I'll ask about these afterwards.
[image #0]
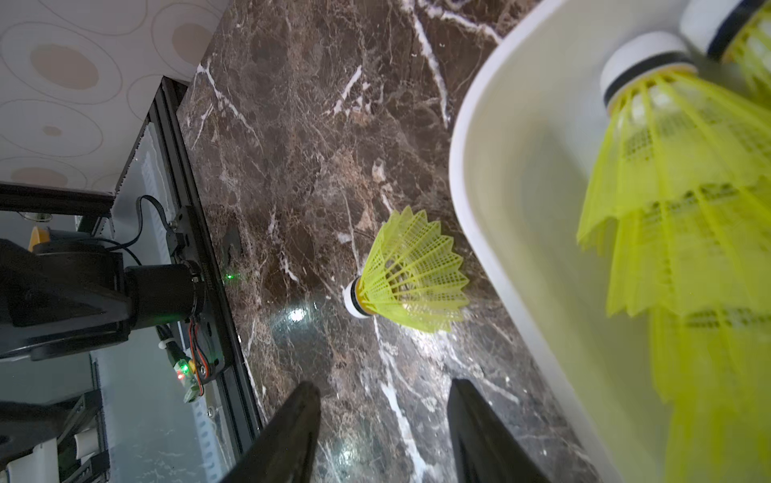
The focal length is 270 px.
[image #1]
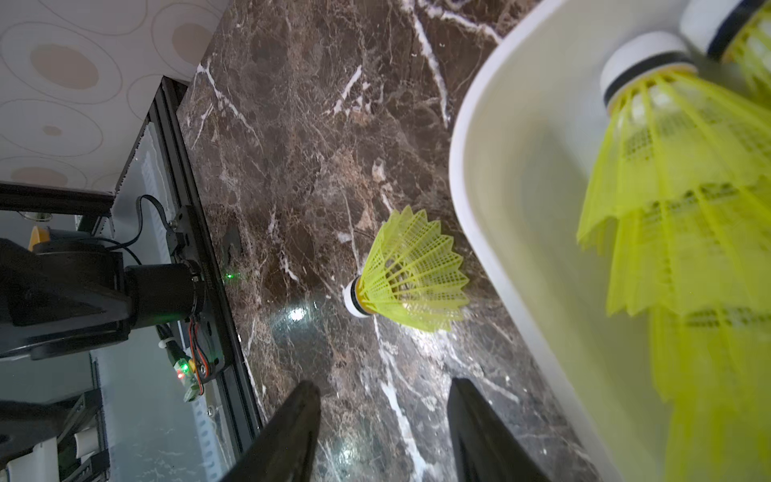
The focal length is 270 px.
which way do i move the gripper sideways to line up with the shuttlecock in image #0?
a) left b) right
b)
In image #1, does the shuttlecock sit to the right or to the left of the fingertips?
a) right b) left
a)
